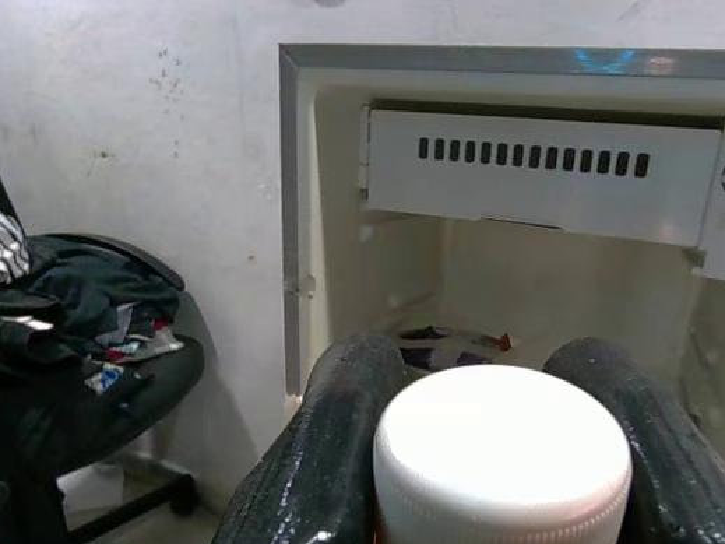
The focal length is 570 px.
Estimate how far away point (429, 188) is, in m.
0.550
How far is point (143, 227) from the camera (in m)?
1.050
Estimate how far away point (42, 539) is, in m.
0.865
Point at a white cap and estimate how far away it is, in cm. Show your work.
Position in the image: (502, 464)
Edge pixels: (379, 503), (625, 503)
Size in pixels = 625 − 379 = 246 px
Actual size ≈ 2.6 cm
Depth = focal length × actual size ÷ size in pixels = 570 × 2.6 ÷ 246 = 6.0 cm
